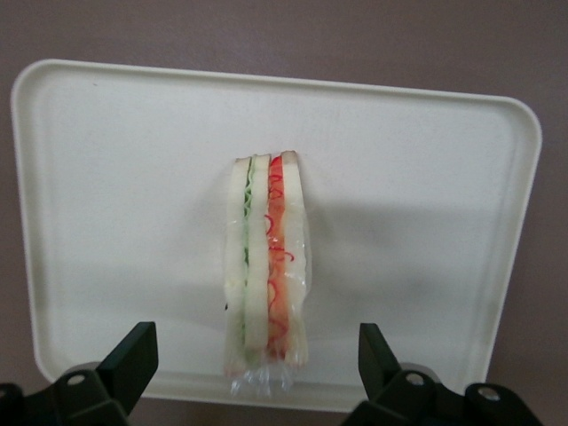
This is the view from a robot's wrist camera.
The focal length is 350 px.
Taking depth into account, the cream tray near <426, 222> and the sandwich near <265, 266> are 14.0 cm apart.
The range from the camera to the sandwich near <265, 266> is 20.2 cm.
The scene depth at the cream tray near <426, 222> is 26.8 cm.
Depth-wise, of the point at <386, 193> and the point at <233, 281>, the nearer is the point at <233, 281>.
In camera coordinates, the point at <235, 226> has a depth of 21.9 cm.
The camera's distance to the point at <163, 304> is greater than its distance to the point at <248, 224> by 6.9 cm.
